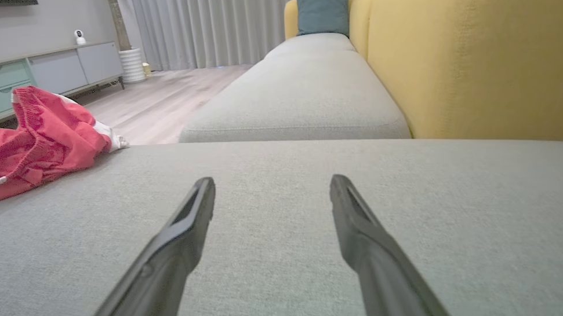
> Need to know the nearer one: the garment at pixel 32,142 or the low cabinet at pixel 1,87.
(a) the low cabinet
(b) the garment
b
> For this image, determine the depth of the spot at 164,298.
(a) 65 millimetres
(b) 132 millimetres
a
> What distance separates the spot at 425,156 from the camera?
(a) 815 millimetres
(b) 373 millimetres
b
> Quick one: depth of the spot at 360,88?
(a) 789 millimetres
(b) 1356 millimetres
a
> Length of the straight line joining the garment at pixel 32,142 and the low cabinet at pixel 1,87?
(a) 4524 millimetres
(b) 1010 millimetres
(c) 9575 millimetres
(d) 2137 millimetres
d
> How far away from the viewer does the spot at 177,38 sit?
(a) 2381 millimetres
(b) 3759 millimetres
b
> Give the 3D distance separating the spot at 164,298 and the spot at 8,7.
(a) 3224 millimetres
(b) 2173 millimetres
a
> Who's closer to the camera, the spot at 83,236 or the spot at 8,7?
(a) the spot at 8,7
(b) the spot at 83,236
b
